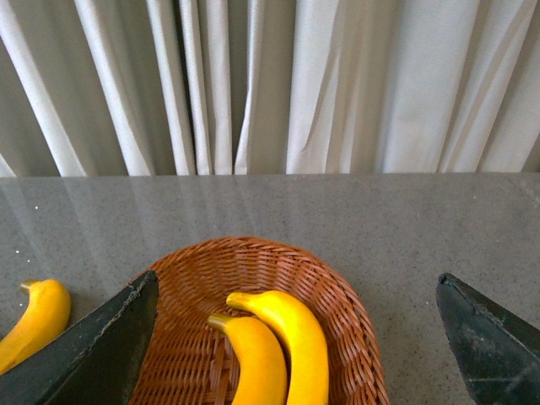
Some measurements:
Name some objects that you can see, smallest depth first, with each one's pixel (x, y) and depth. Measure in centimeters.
yellow banana: [259, 353]; 27.5 cm
yellow banana: [296, 326]; 29.4 cm
brown wicker basket: [186, 362]; 31.2 cm
yellow banana: [46, 315]; 34.0 cm
white curtain: [92, 88]; 59.1 cm

